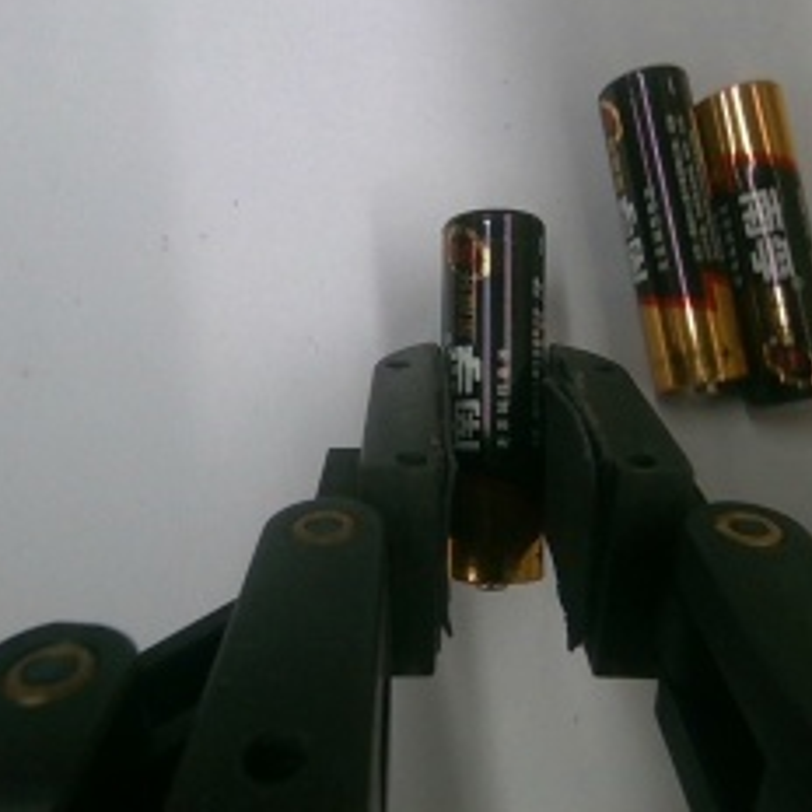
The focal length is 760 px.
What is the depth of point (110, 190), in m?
0.124
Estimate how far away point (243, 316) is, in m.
0.123
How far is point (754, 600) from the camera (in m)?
0.061
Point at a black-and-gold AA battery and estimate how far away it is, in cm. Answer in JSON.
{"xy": [491, 239], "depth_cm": 9.0}
